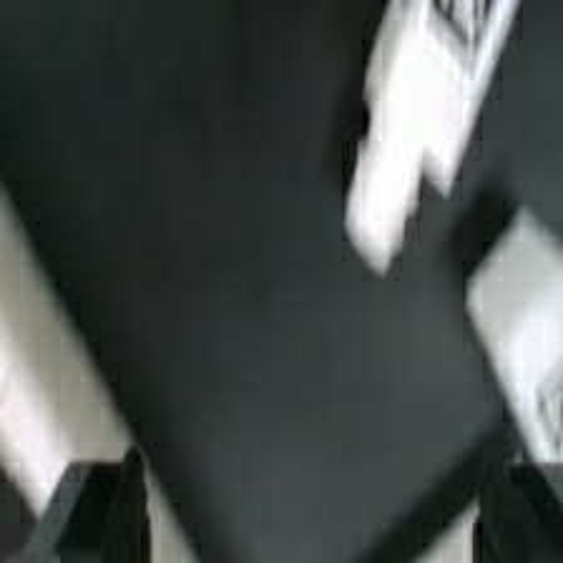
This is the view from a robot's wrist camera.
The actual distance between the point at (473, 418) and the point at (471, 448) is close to 0.007 meters.
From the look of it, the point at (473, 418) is 0.151 meters from the camera.
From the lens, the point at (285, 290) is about 0.141 meters away.
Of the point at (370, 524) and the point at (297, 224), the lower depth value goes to the point at (297, 224).
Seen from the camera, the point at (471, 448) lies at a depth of 0.153 meters.
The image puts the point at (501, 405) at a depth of 0.149 meters.
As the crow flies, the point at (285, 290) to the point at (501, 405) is 0.085 meters.
